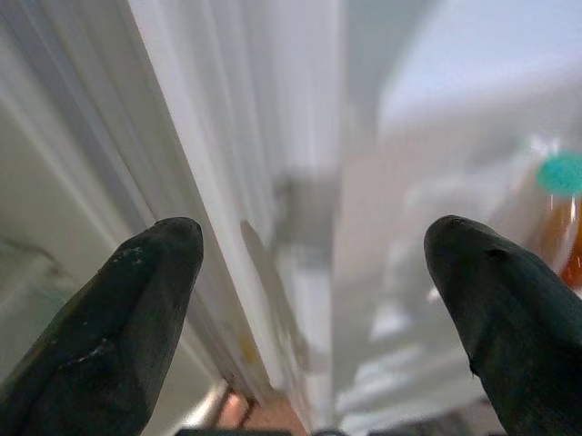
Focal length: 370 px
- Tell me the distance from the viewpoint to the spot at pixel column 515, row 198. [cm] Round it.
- 27 cm
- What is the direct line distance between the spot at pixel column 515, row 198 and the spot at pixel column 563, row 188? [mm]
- 31 mm
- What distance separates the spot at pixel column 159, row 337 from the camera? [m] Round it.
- 0.07 m
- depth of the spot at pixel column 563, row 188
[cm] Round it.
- 24 cm
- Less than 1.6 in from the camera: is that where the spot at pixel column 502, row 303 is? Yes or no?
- no
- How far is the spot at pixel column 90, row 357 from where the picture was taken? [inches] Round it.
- 2 in
